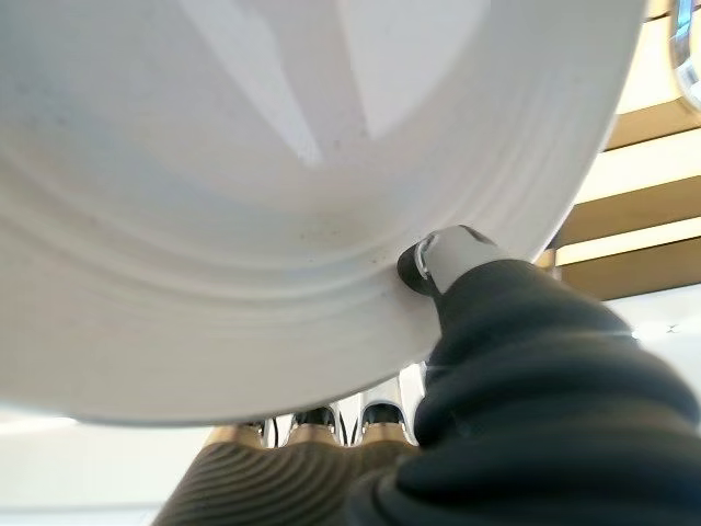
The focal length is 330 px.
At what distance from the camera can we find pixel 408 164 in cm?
13.4

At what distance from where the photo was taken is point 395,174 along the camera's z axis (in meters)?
0.13

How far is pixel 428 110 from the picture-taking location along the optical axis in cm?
13.5

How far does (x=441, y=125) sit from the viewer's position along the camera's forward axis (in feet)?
0.44

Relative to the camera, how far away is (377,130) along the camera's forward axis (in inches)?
5.30

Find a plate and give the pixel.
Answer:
[275, 198]

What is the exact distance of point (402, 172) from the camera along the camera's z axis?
0.438 ft

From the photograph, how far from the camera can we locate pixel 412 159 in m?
0.13
